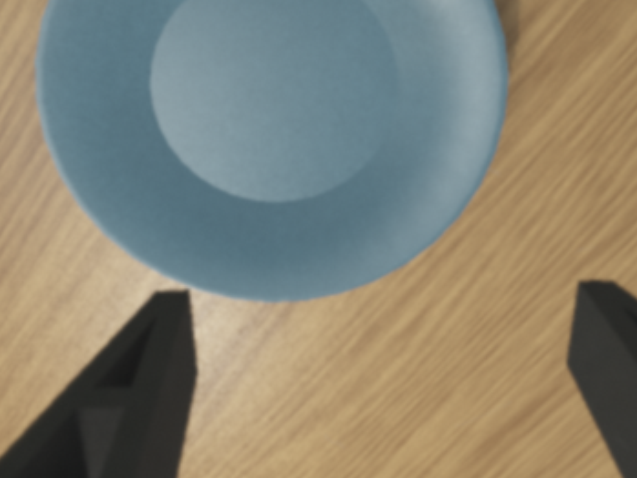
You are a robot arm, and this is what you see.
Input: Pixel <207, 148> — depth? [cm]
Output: Approximately 26.4 cm
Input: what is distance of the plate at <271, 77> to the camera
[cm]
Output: Approximately 25.1 cm
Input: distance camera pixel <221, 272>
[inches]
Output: Approximately 10.8 in
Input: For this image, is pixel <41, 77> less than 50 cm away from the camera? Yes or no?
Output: Yes
